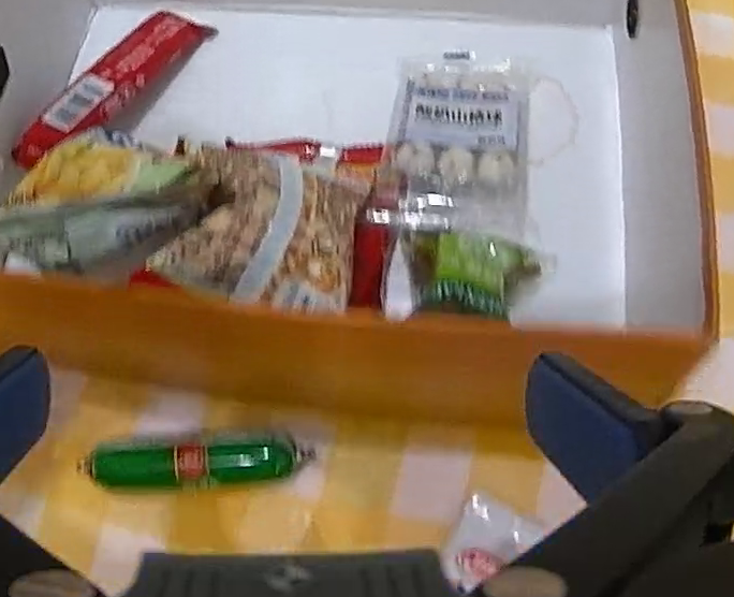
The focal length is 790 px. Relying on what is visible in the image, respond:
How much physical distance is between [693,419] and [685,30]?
0.204 m

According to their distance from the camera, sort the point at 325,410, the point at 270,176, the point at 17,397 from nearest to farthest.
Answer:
1. the point at 17,397
2. the point at 270,176
3. the point at 325,410

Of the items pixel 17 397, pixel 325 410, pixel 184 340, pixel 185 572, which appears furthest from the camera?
pixel 325 410

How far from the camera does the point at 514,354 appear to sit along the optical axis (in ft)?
0.765

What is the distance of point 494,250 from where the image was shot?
314 mm

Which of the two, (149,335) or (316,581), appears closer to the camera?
(316,581)

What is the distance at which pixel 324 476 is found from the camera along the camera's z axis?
0.321m

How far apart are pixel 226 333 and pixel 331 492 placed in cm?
10.3

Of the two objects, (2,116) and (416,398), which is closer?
(416,398)

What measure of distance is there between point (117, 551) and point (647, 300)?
23.5 centimetres

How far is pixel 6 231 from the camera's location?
28.6 centimetres

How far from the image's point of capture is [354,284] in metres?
0.319

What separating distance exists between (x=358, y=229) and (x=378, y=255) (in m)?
0.016

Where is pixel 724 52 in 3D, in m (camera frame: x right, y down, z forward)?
(0.194, -0.124, 0.386)

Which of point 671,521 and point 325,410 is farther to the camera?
point 325,410

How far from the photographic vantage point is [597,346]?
22.0cm

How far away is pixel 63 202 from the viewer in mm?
285

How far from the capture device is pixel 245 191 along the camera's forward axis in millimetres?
282

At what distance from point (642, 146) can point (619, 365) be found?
5.26 inches

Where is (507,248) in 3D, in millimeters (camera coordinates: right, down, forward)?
(56, -19, 319)

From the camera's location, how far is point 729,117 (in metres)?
0.371

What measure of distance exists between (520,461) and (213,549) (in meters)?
0.128

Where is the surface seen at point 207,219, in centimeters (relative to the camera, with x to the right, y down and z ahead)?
(-5.6, -2.8, 28.1)
